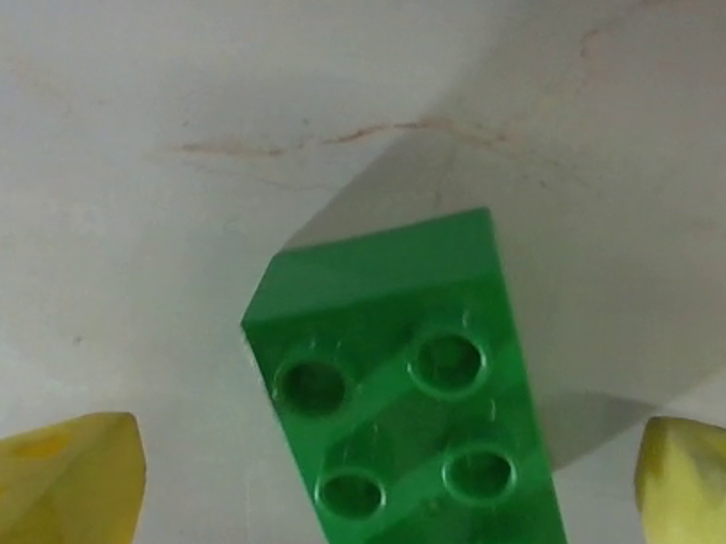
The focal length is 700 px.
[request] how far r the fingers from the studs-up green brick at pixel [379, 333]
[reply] 2.2 cm.
